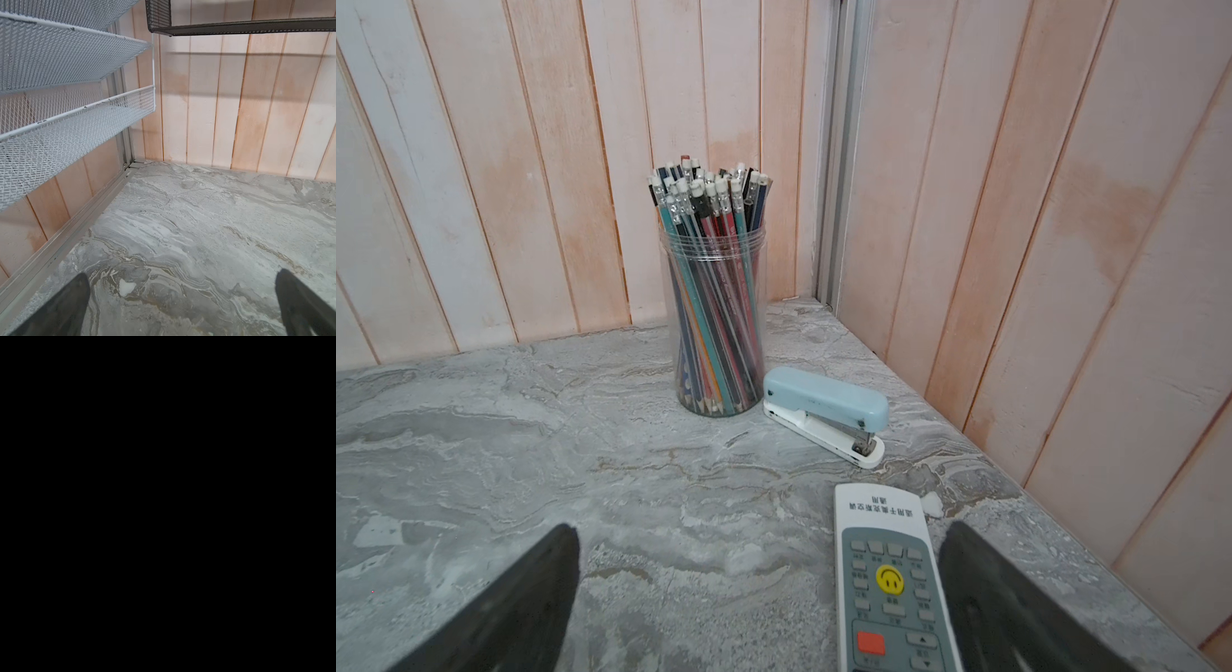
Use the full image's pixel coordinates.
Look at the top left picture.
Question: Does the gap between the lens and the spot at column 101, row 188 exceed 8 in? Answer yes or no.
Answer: yes

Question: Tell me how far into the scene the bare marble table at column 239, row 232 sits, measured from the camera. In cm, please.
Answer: 28.5 cm

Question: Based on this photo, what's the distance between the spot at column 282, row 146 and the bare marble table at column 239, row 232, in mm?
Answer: 257 mm

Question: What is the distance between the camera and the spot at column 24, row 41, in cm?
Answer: 16.2 cm

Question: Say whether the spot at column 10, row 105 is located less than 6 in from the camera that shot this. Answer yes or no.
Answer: no

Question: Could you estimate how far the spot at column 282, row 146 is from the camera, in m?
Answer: 0.426 m

